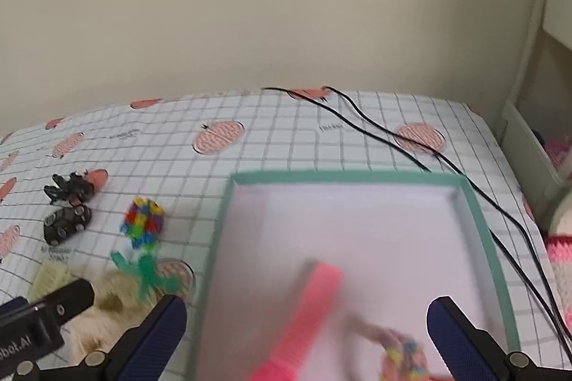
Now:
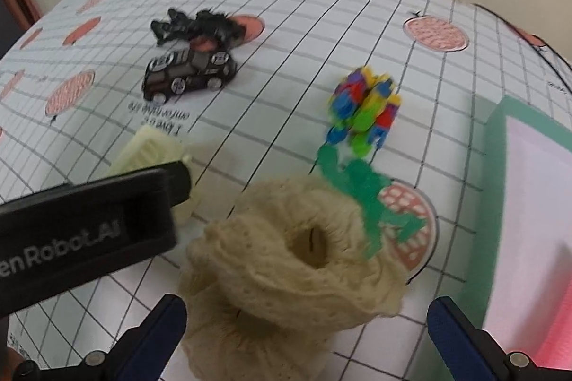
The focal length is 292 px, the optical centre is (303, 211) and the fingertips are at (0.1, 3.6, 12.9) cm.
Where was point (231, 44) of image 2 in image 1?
[86, 197]
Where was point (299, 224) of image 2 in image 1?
[102, 295]
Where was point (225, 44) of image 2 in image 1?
[83, 199]
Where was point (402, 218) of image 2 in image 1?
[169, 280]
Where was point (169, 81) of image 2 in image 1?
[56, 230]
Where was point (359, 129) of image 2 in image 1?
[139, 237]
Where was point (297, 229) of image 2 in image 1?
[102, 298]
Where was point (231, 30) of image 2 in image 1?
[83, 189]
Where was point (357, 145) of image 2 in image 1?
[146, 246]
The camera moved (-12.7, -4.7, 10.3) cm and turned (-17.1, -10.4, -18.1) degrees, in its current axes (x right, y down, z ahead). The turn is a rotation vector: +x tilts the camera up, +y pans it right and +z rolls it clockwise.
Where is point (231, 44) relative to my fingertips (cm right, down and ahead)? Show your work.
Match in image 1: (86, 197)
Lens distortion: too large to triangulate
Depth by eye ≈ 19.9 cm
Right of the camera ≈ -5.8 cm
Down from the camera ≈ -13.3 cm
From the fingertips = (right, down, depth) - fingertips = (-5.8, -13.3, 19.9) - (0.1, 3.6, 12.9) = (-5.9, -16.9, 7.0) cm
Would the fingertips close on that exact spot? no
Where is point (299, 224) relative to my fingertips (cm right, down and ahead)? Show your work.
Match in image 1: (102, 295)
Lens distortion: too large to triangulate
Depth by eye ≈ 11.7 cm
Right of the camera = (x - centre x) × depth / focal length = (299 - 303) × 11.7 / 292 = -0.2 cm
Down from the camera = (y - centre y) × depth / focal length = (224 - 211) × 11.7 / 292 = 0.5 cm
From the fingertips = (right, down, depth) - fingertips = (-0.2, 0.5, 11.7) - (0.1, 3.6, 12.9) = (-0.3, -3.1, -1.2) cm
Would the fingertips close on that exact spot? no
